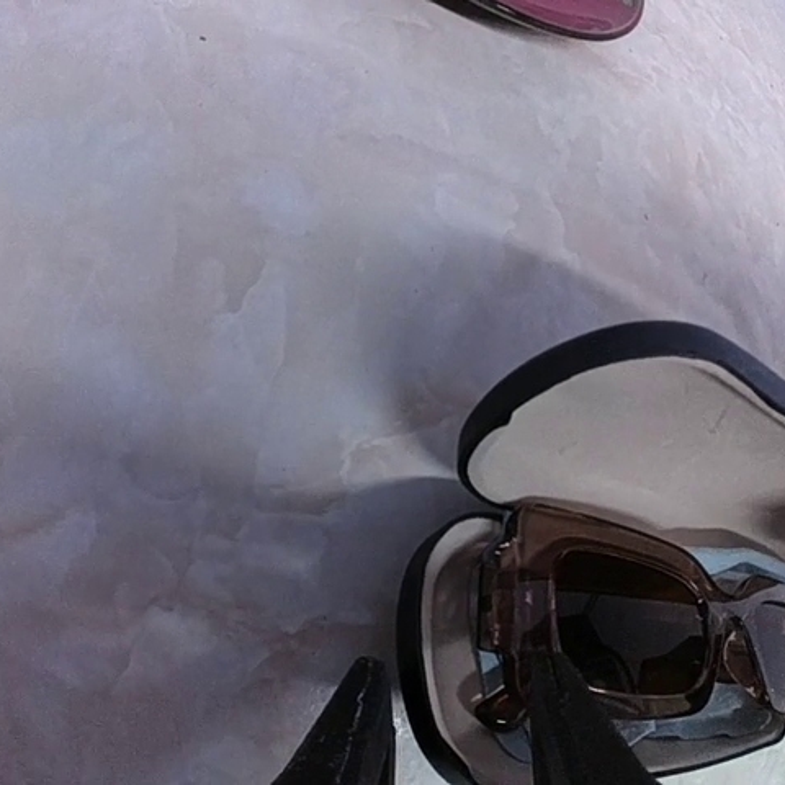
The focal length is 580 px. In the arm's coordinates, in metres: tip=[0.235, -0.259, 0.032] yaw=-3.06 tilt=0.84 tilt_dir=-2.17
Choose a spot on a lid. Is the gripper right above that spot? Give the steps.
Lid: pixel (654, 426)
Going straight down, the gripper lands at: (440, 670)
Error right in the image ≈ 0.035 m
Error up in the image ≈ 0.045 m
Image right, in the arm's axes = (cos(yaw), sin(yaw)) = (cos(-3.06), sin(-3.06)) = (-0.997, -0.082)
Image up, in the arm's axes = (-sin(yaw), cos(yaw)) = (0.082, -0.997)
Move = error right · image right + error up · image up = 0.035 · (-0.997, -0.082) + 0.045 · (0.082, -0.997) = (-0.031, -0.048) m
New position = tip + move = (0.235, -0.259) + (-0.031, -0.048) = (0.204, -0.307) m
Length of the move = √((-0.031)² + (-0.048)²) = 0.057 m
Lined up (within 0.02 m)? 0.057 ≥ 0.02, so no
